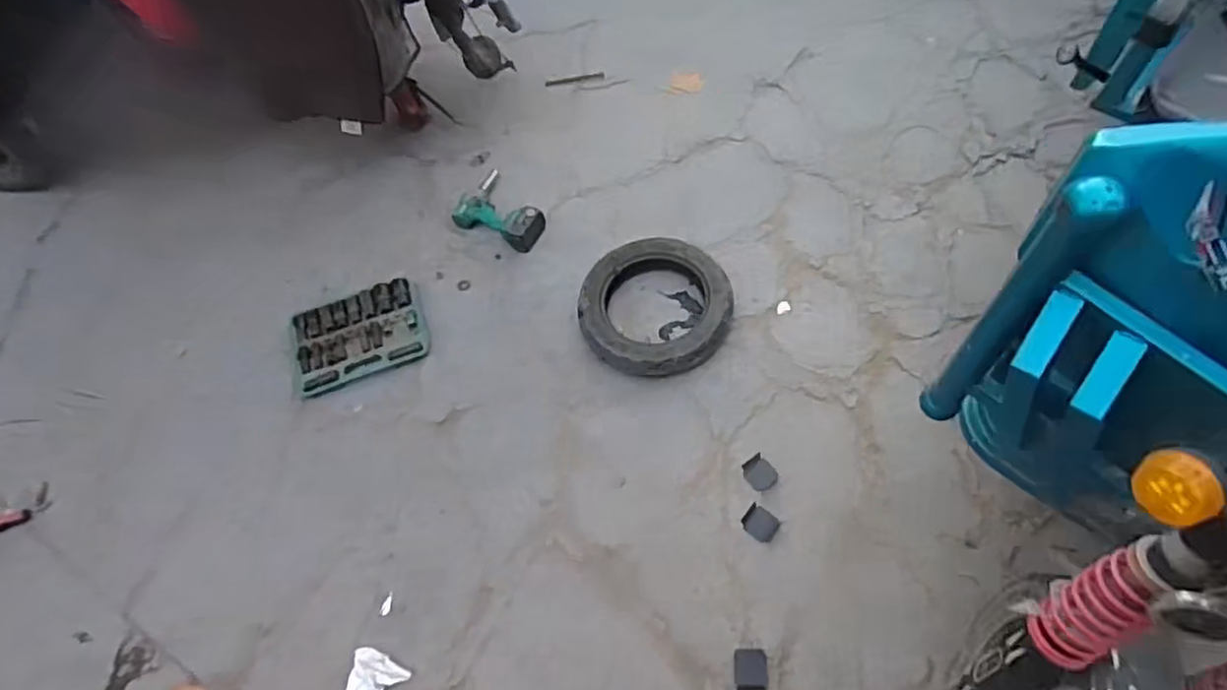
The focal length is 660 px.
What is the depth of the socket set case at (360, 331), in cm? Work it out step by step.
Edges: (294, 360), (423, 314)
True size ≈ 34.2 cm
Size in the image = √((423 - 294)² + (360 - 314)²) = 137 px
Depth = focal length × true size / size in the image = 660 × 34.2 / 137 = 164.8 cm
